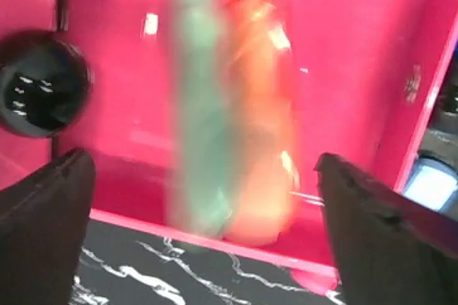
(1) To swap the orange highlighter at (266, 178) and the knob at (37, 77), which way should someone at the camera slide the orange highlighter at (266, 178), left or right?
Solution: Left
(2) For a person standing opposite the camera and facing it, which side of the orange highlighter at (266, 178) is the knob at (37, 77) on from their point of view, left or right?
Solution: Right
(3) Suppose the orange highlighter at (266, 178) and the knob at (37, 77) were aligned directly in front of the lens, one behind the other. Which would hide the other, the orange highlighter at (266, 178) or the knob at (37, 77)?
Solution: The knob
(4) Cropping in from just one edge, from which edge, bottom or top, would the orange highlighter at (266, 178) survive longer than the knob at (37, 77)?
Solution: Top
